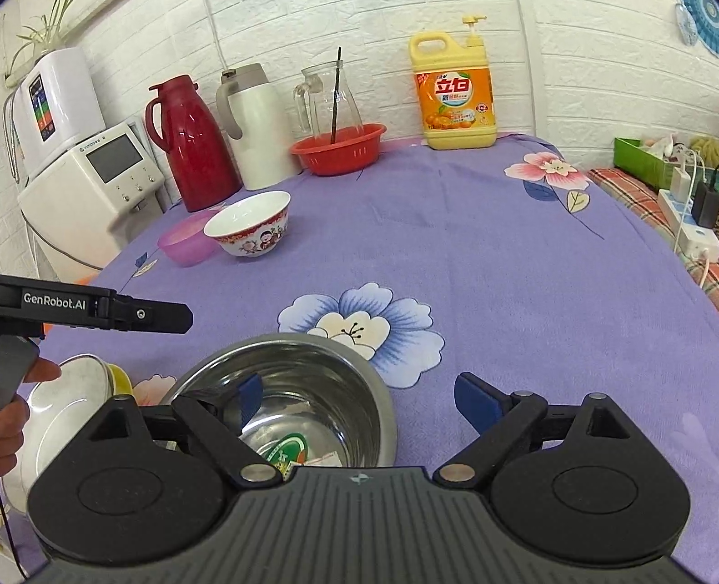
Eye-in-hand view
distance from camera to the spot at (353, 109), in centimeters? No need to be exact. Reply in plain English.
The depth of the spot at (353, 109) is 56 cm.
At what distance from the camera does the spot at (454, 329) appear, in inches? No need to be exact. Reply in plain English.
Measured from the camera, the spot at (454, 329) is 9 in away.
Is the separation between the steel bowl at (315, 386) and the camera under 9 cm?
no
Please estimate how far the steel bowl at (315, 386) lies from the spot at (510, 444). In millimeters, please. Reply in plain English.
A straight line from the steel bowl at (315, 386) to the spot at (510, 444) would be 145 mm long.
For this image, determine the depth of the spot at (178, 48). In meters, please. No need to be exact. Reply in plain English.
The spot at (178, 48) appears at a camera distance of 0.59 m.
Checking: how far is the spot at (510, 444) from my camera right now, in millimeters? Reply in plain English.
The spot at (510, 444) sits 64 mm from the camera.
